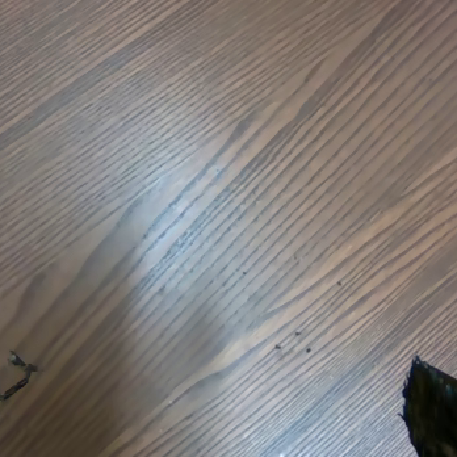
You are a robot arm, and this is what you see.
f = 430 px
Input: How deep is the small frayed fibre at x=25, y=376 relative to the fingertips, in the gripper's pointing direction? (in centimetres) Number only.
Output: 13.7
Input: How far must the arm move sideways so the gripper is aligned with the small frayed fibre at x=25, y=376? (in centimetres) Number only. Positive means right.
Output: -11.7
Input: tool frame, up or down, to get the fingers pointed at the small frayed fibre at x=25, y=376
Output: down
